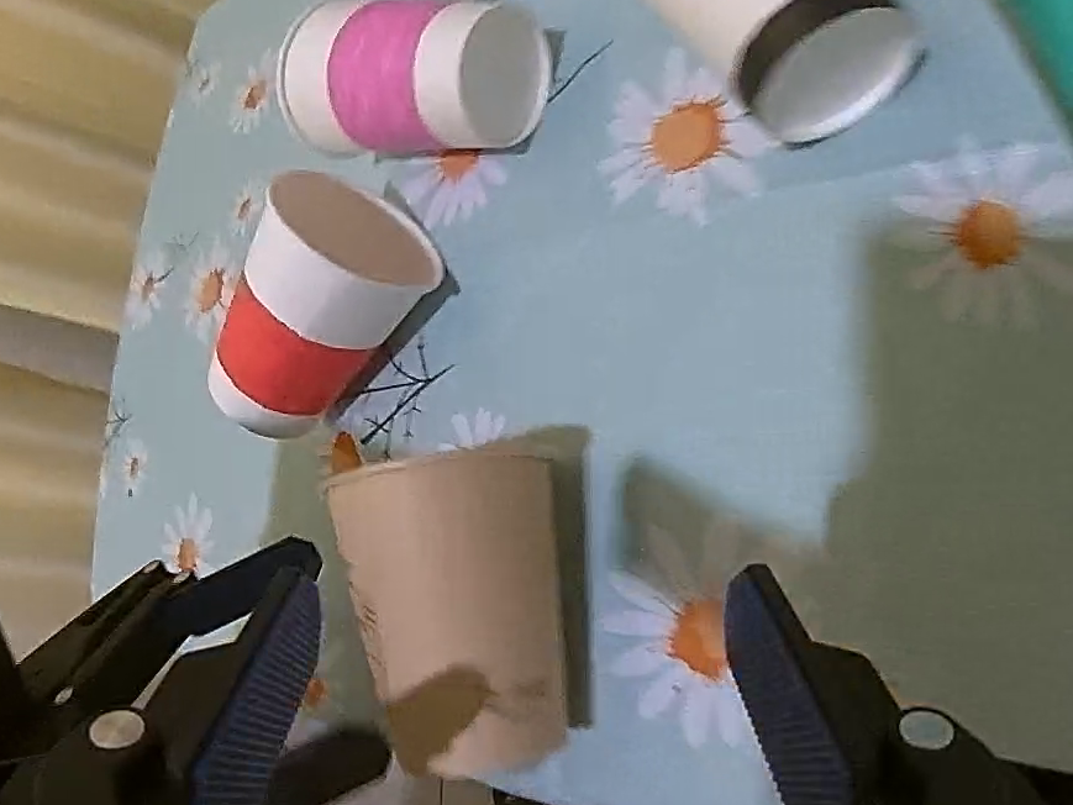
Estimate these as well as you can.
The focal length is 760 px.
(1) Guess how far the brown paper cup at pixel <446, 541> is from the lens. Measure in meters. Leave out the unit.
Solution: 0.193
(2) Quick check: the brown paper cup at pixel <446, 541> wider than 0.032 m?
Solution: Yep.
